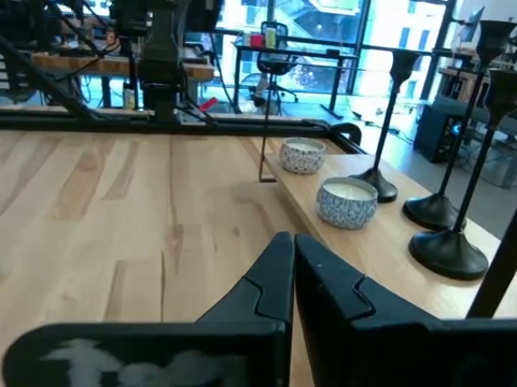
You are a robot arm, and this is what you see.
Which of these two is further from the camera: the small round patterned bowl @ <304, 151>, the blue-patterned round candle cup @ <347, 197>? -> small round patterned bowl
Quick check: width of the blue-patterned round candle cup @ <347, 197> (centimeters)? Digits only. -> 5.7
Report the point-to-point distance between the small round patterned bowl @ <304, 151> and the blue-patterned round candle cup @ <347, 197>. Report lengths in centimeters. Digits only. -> 11.7
